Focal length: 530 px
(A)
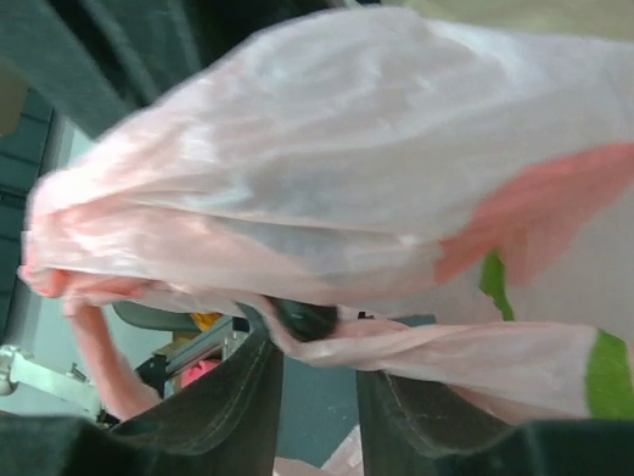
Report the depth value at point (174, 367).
About 97.5 centimeters.
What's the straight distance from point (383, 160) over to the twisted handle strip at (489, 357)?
About 4.0 centimeters.
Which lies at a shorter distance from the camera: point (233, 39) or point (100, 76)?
Point (100, 76).
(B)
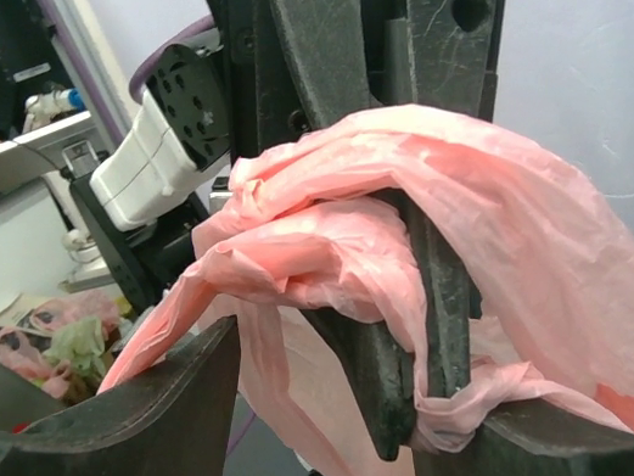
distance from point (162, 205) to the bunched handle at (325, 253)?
About 32.1 centimeters.
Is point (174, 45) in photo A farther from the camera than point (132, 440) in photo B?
Yes.
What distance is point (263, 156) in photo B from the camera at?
About 9.7 centimeters.
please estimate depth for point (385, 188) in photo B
About 8.7 centimeters.
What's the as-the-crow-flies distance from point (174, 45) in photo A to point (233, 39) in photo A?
About 3.5 centimeters.
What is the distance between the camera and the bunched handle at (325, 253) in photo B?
About 8.3 centimeters.
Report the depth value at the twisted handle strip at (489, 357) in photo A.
About 9.2 centimeters.
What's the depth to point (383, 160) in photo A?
About 8.4 centimeters.
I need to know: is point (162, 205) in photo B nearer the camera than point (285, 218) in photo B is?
No.
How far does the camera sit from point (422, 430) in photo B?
About 8.6 centimeters.
